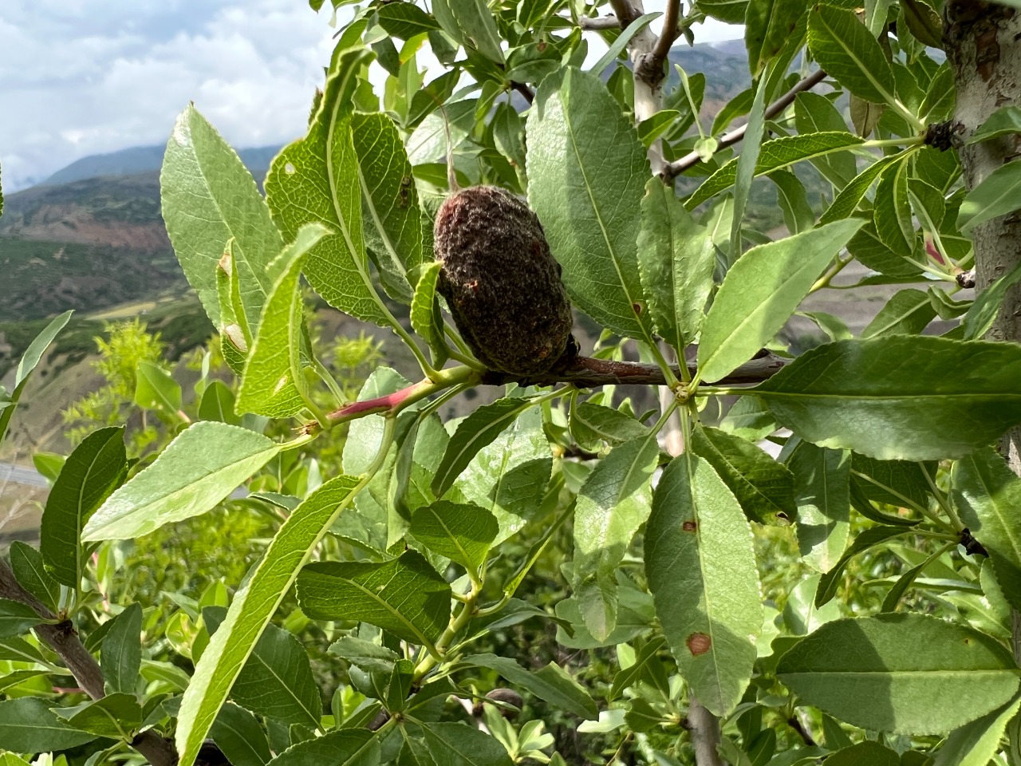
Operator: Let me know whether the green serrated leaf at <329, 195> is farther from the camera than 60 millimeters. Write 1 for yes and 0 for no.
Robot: 1
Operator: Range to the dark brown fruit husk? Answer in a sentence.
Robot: In this image, the depth of the dark brown fruit husk is roughly 149 millimeters.
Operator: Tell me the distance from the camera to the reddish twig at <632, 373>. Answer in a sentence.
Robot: Measured from the camera, the reddish twig at <632, 373> is 166 millimeters away.
